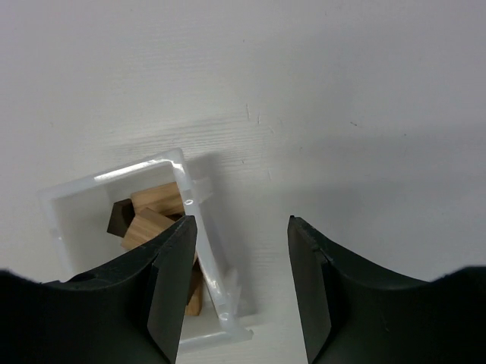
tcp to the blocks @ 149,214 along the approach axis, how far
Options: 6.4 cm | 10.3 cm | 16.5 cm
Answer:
6.4 cm
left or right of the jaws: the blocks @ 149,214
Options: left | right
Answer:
left
